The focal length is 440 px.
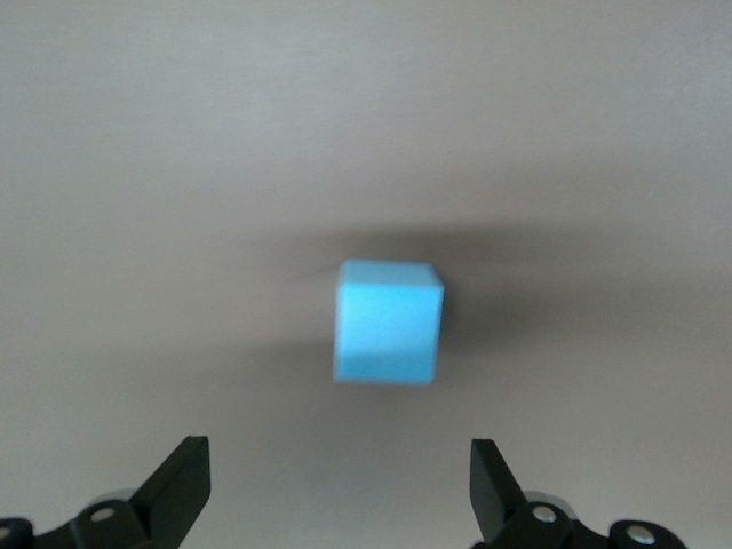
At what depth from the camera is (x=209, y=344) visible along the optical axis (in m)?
0.322

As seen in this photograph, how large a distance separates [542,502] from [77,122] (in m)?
0.322

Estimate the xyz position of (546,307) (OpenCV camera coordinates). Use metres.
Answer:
(0.124, 0.019, 0.311)

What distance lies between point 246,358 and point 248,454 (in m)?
0.083

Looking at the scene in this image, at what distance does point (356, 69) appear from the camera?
0.890 ft

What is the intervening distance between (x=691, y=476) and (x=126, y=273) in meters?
0.456

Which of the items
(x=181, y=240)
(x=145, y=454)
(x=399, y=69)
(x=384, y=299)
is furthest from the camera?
(x=145, y=454)

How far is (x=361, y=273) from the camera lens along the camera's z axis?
24.9 cm

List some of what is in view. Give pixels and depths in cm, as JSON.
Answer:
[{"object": "blue block", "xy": [389, 320], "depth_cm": 22.4}]

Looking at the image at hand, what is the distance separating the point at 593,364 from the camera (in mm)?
323

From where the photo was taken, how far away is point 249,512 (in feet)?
1.190

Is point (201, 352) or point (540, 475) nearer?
point (201, 352)

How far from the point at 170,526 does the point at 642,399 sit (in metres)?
0.334

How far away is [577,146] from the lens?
0.280 meters

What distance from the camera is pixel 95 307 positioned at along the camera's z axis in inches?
12.34

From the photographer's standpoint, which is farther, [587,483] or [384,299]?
[587,483]

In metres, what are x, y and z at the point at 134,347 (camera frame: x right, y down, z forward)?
(-0.173, 0.050, 0.323)

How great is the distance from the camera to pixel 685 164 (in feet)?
0.930
